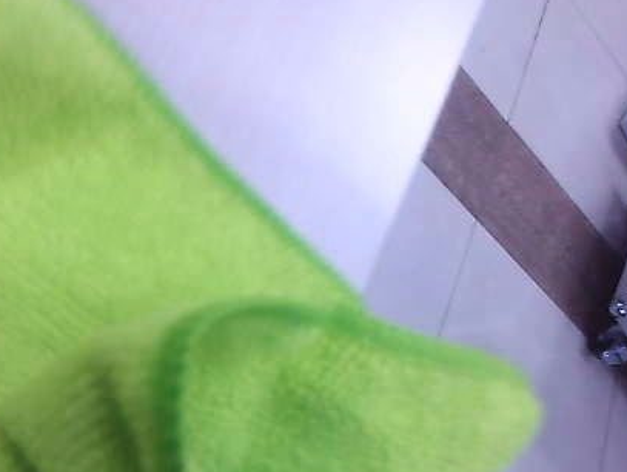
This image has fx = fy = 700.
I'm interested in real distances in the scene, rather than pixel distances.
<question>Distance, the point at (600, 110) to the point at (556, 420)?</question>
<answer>Roughly 0.96 m.</answer>
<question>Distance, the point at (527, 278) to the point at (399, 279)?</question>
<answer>Roughly 0.44 m.</answer>
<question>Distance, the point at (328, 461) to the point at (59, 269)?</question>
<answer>Roughly 0.06 m.</answer>
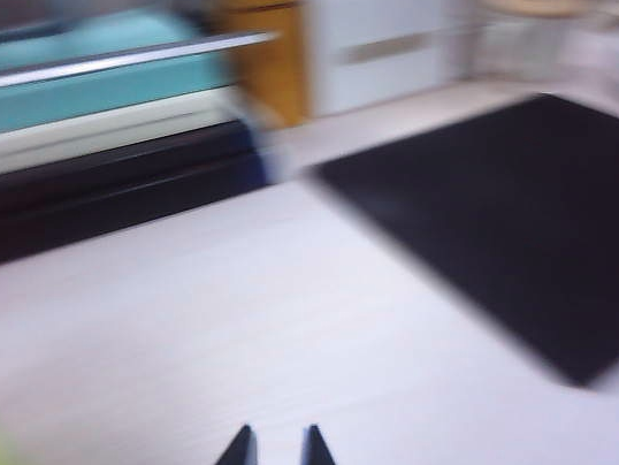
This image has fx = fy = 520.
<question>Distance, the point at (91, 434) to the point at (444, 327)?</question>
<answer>Roughly 0.18 m.</answer>
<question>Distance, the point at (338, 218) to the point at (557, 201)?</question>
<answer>Roughly 0.16 m.</answer>
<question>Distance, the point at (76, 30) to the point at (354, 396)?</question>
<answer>Roughly 0.40 m.</answer>
